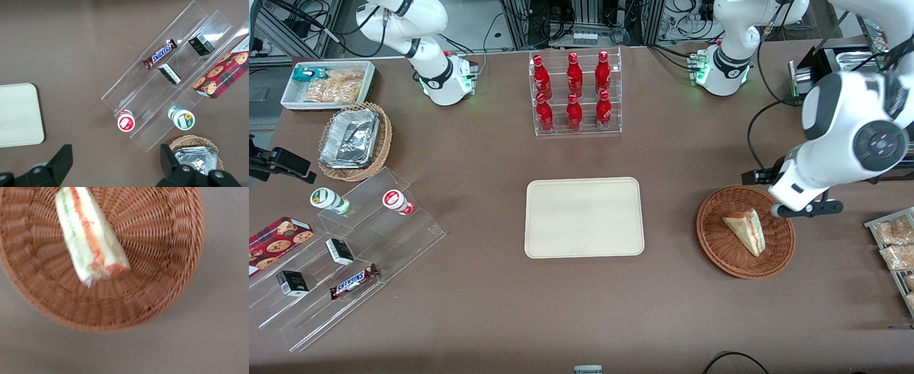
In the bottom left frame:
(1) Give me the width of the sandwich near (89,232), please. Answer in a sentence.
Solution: The breadth of the sandwich near (89,232) is about 2.3 inches.
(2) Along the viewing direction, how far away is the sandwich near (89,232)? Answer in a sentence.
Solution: Along the camera's viewing axis, the sandwich near (89,232) is 11.6 inches out.
